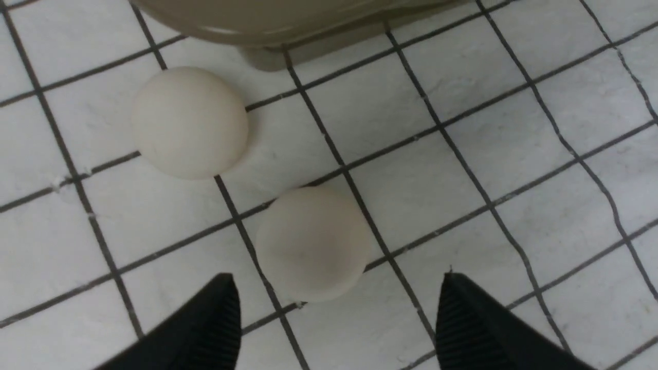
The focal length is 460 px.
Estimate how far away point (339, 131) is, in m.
0.197
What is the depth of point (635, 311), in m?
0.194
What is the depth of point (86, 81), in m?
0.189
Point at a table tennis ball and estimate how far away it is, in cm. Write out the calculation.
Position in the image: (190, 125)
Edge pixels: (132, 123), (247, 123)
Apparent size = 247 - 132 = 115 px
Physical size ≈ 4.1 cm
Depth = focal length · physical size / apparent size = 460 · 4.1 / 115 = 16.4 cm
